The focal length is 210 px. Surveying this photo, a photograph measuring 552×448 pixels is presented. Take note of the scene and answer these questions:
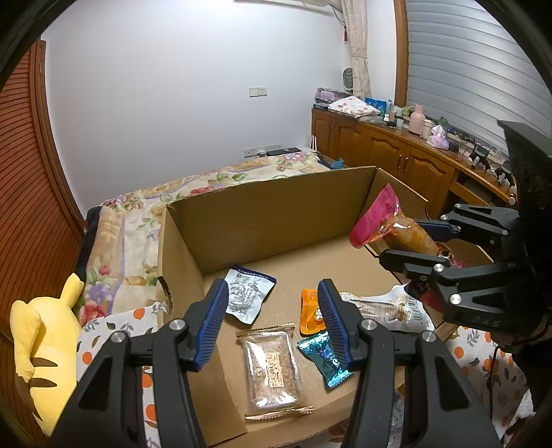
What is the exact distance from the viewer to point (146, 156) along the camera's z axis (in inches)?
59.88

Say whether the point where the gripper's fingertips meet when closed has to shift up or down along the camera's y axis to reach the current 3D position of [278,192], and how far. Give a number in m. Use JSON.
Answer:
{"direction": "up", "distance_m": 0.080}

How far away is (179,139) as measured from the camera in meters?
1.585

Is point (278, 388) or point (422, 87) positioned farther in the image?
point (422, 87)

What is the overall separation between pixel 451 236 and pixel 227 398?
246 millimetres

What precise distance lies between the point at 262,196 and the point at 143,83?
68.80 inches

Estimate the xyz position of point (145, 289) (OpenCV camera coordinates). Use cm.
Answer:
(-39.6, 18.5, 54.6)

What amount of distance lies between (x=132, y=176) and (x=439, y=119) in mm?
2527

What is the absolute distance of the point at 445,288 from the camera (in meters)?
0.094

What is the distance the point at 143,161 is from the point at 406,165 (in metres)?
2.075

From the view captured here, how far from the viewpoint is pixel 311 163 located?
4.168 feet

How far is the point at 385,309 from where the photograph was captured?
8.41 inches

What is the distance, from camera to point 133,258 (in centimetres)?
63.8

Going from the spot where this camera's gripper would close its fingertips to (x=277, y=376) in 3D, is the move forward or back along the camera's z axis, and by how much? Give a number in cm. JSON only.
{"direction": "forward", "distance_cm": 3.3}

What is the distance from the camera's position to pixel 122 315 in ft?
0.737

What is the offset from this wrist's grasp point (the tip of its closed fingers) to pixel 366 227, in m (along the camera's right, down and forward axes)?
(0.068, -0.036, 0.014)

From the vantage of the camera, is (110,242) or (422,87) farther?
(422,87)

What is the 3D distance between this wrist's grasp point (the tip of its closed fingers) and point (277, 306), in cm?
13.5

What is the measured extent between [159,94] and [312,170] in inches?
53.66

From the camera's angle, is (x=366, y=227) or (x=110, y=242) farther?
(x=110, y=242)

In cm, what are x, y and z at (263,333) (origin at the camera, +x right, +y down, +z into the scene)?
(-1.2, 10.9, 20.2)

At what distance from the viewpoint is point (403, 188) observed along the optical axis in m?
0.250

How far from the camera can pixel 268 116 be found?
180.8cm

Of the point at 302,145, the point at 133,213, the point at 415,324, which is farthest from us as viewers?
the point at 302,145

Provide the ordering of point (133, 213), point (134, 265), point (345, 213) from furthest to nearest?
point (133, 213) → point (134, 265) → point (345, 213)

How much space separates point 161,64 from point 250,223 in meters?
1.761

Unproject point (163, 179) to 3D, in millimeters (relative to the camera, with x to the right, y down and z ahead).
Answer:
(-1018, -451, 1720)
